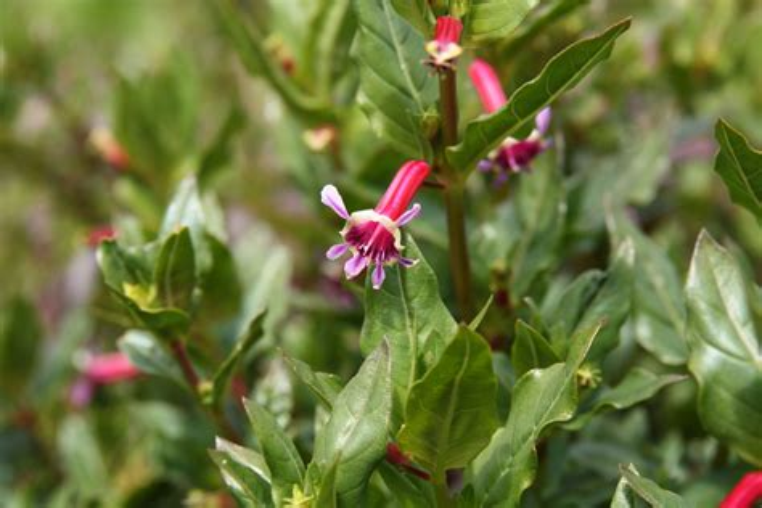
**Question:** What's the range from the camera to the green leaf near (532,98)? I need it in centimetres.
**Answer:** 28

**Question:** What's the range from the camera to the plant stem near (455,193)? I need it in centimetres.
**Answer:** 31

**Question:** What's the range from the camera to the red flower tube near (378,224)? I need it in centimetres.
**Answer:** 29

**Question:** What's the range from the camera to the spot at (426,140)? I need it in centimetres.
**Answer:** 30

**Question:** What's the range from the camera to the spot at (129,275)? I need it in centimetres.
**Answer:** 33

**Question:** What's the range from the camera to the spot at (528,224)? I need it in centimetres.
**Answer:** 36

